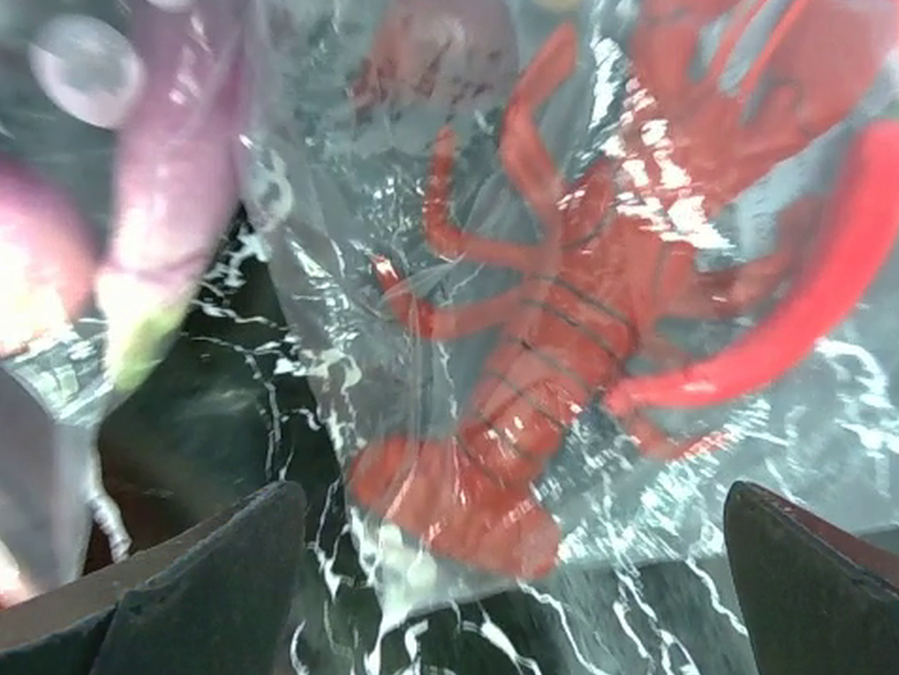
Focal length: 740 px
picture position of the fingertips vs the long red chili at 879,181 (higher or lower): lower
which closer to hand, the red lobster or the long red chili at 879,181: the red lobster
